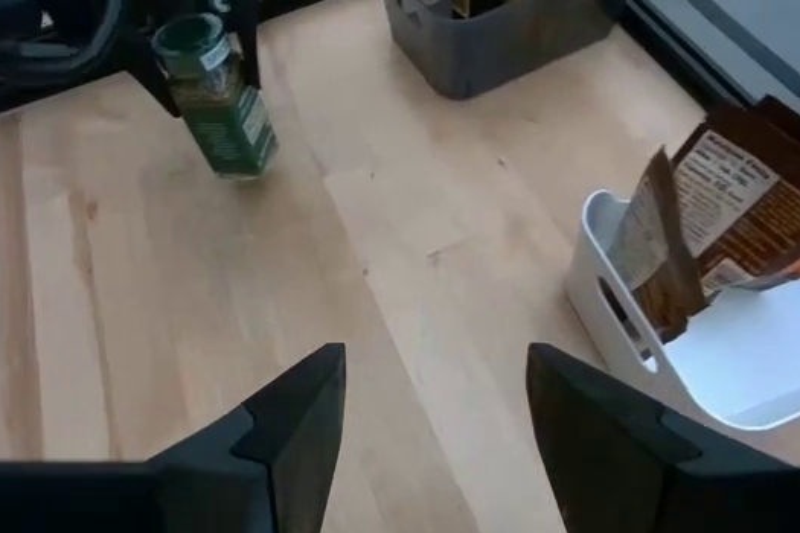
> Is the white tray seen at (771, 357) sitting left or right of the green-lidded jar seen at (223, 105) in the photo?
right
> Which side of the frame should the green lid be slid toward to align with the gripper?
right
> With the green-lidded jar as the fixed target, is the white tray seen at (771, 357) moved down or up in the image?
up
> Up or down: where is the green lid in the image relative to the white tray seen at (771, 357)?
up
